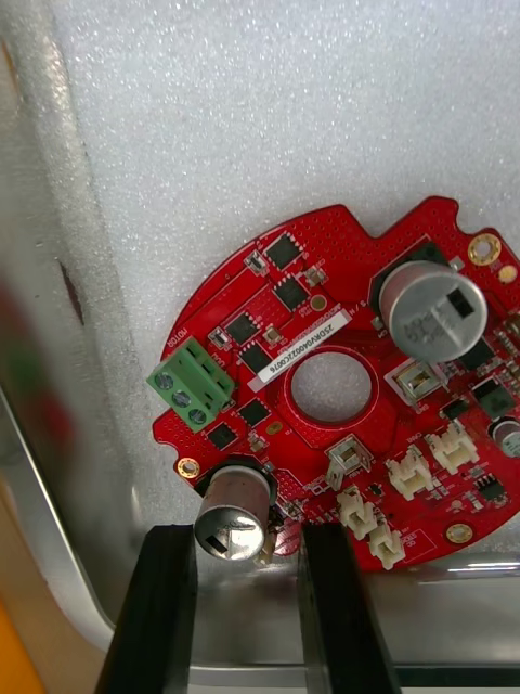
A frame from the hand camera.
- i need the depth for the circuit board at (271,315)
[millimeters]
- 93 millimeters
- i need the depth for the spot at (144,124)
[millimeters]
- 82 millimeters
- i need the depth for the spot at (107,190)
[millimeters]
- 88 millimeters
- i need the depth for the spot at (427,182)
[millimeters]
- 84 millimeters
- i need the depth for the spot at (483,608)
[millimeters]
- 120 millimeters
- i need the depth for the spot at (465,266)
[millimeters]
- 84 millimeters
